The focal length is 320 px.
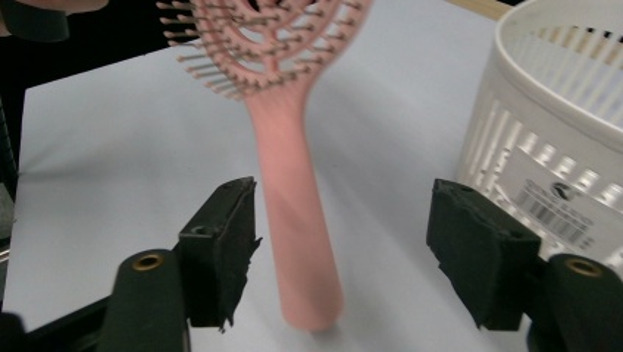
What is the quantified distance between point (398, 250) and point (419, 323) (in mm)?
42

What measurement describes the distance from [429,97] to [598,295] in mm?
256

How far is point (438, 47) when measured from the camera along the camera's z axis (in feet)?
1.13

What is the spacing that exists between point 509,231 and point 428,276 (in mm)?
120

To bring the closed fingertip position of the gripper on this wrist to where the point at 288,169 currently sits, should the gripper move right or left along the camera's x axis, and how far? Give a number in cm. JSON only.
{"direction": "left", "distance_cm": 1.8}

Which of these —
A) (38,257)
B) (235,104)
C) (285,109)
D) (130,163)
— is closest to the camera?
(285,109)

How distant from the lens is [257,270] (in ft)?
0.63

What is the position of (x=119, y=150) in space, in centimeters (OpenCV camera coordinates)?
(-16.6, -2.2, 27.7)

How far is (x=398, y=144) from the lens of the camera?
0.25 metres

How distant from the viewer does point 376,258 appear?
0.19 m

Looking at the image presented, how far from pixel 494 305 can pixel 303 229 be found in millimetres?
81

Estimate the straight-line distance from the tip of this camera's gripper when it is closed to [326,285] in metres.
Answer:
0.06

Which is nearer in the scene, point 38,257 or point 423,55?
point 38,257

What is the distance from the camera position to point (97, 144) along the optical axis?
0.935 ft

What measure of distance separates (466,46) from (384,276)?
281mm

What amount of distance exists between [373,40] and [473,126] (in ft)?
0.77

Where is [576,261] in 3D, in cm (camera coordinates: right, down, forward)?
(5.4, 1.8, 6.5)

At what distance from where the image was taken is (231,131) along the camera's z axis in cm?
28.1

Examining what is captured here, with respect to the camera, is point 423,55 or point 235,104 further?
point 423,55

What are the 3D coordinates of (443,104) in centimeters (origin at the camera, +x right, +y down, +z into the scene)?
(11.5, -6.2, 27.9)

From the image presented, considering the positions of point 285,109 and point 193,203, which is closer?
point 285,109

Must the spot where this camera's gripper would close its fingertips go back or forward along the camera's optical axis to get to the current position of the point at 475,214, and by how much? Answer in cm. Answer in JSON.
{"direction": "back", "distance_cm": 3.4}

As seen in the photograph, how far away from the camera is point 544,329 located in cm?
6.2

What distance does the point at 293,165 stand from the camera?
0.442ft

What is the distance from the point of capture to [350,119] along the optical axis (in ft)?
0.91

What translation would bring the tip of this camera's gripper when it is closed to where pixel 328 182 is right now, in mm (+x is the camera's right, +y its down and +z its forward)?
(4, -2, 120)

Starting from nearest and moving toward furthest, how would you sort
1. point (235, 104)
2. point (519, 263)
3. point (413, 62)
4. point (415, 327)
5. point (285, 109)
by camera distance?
point (519, 263) → point (285, 109) → point (415, 327) → point (235, 104) → point (413, 62)
